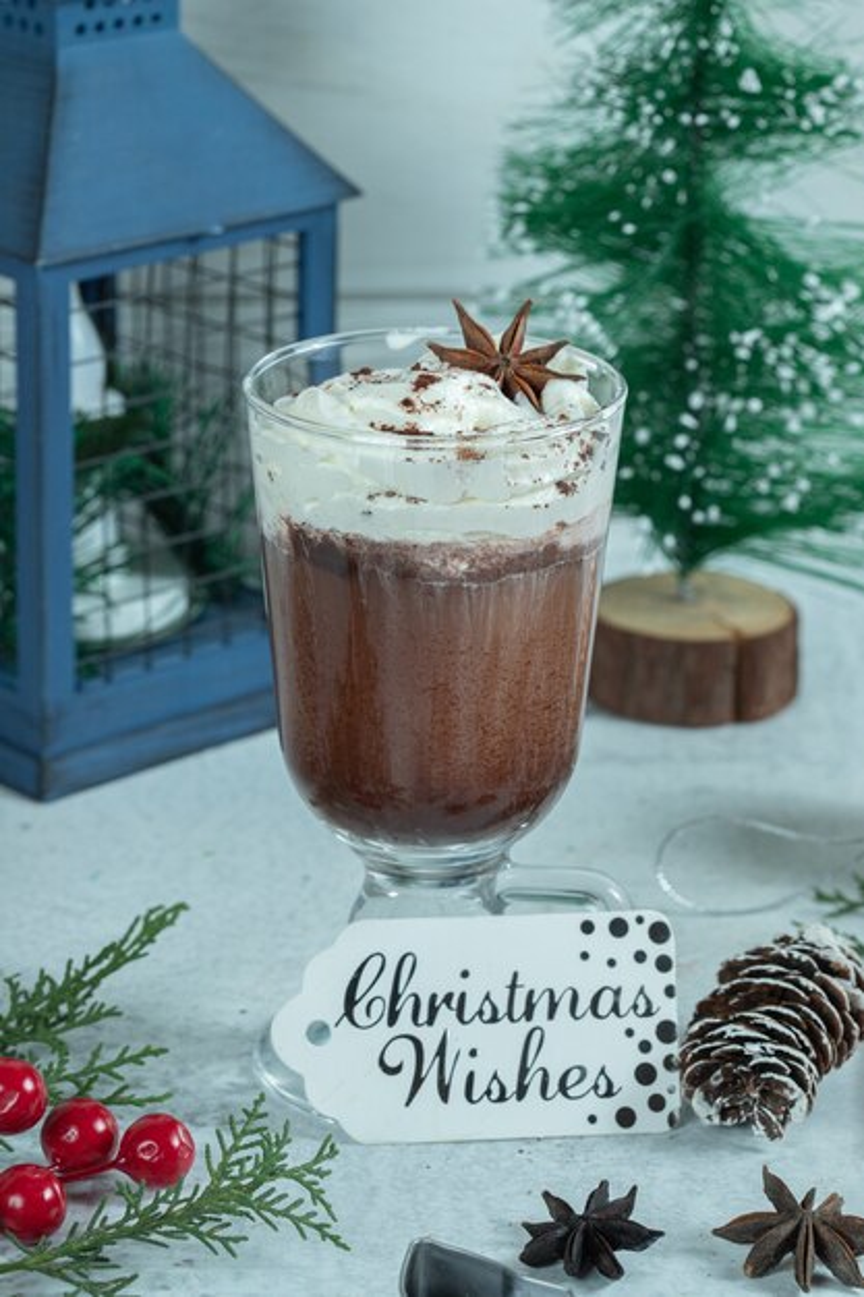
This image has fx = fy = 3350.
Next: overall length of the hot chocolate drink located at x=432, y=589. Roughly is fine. approximately 9 centimeters
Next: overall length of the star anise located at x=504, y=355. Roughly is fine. approximately 3 centimeters
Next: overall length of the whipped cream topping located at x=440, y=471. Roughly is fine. approximately 7 centimeters
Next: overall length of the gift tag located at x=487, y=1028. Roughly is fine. approximately 8 centimeters
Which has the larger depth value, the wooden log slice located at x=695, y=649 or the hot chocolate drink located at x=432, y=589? the wooden log slice
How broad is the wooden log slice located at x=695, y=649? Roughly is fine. approximately 5 centimeters
